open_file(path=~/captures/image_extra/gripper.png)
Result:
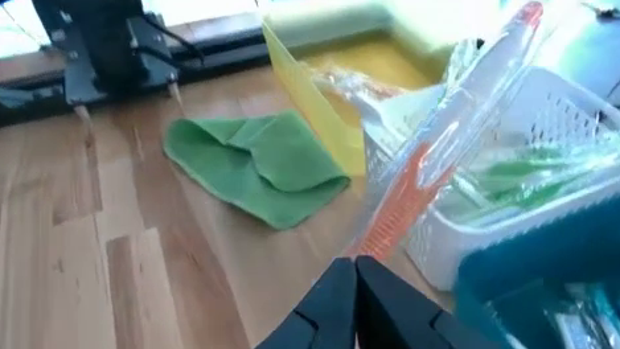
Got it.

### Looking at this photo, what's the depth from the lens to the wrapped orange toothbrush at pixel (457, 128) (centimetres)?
I'd say 11.8 centimetres.

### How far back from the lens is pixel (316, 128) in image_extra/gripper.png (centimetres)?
I'd estimate 44.6 centimetres.

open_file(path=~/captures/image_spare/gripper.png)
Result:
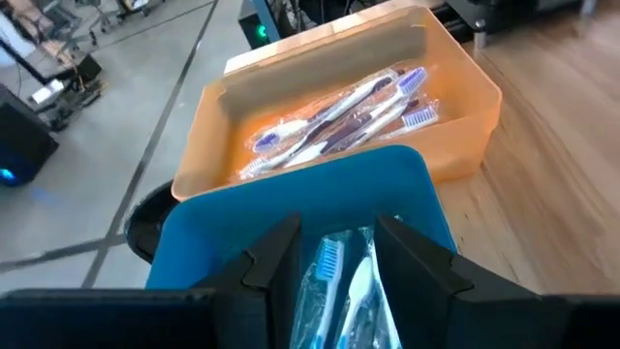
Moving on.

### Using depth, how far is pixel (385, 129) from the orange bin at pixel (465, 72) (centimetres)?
About 7.8 centimetres, straight-line.

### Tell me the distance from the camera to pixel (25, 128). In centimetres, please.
I'd estimate 250.7 centimetres.

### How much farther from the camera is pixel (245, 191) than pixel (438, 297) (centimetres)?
About 16.4 centimetres further away.

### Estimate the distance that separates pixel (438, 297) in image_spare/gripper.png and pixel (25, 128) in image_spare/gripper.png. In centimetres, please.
Straight line: 341.3 centimetres.

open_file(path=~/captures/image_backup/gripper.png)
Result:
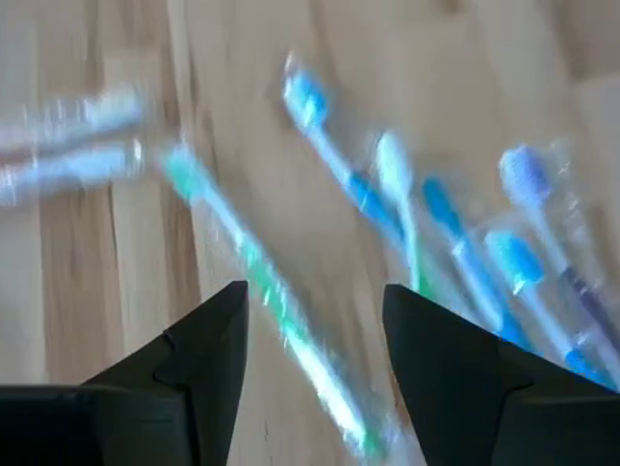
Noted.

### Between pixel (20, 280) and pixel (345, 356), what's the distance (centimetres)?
They're about 18.1 centimetres apart.

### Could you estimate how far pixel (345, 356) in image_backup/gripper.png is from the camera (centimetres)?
That's 20.8 centimetres.

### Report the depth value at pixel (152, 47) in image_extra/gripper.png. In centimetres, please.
It's roughly 52.6 centimetres from the lens.

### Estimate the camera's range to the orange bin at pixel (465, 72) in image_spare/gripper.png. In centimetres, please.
24.2 centimetres or so.

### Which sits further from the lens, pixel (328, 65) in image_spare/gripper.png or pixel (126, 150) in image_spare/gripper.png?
My answer is pixel (126, 150) in image_spare/gripper.png.

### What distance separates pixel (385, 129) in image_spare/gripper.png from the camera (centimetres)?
That's 28.7 centimetres.

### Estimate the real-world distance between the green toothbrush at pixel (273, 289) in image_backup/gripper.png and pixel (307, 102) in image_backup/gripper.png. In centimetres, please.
Estimated: 10.1 centimetres.

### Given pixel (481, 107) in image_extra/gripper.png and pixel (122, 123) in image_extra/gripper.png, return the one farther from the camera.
Looks like pixel (122, 123) in image_extra/gripper.png.

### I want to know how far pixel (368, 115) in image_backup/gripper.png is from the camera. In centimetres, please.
I'd say 23.9 centimetres.

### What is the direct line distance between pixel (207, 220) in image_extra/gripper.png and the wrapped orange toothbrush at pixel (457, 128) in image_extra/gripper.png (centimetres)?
I'd say 30.0 centimetres.

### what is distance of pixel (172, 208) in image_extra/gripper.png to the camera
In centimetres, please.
Somewhere near 39.5 centimetres.

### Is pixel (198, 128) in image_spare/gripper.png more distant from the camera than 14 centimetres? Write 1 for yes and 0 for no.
1

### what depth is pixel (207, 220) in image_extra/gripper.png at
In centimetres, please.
Its depth is about 38.2 centimetres.

